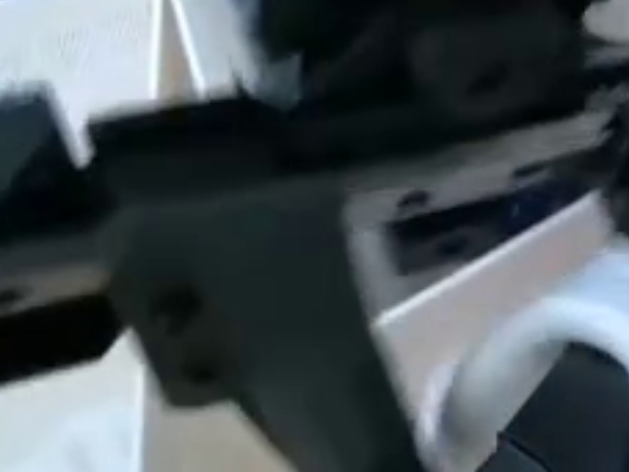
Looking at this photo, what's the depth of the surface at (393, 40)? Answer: About 5.5 in
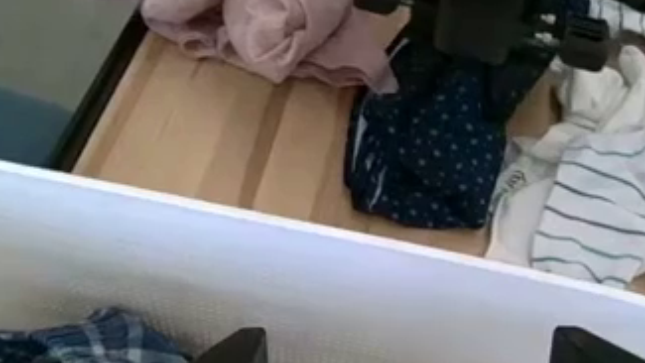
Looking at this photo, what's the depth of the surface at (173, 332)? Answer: About 10.6 in
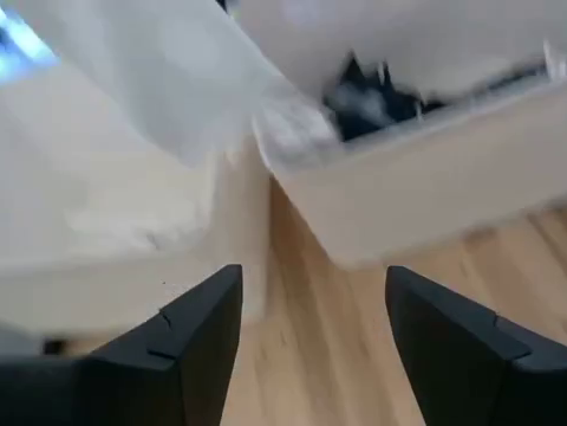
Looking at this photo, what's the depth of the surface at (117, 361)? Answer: About 2.3 in
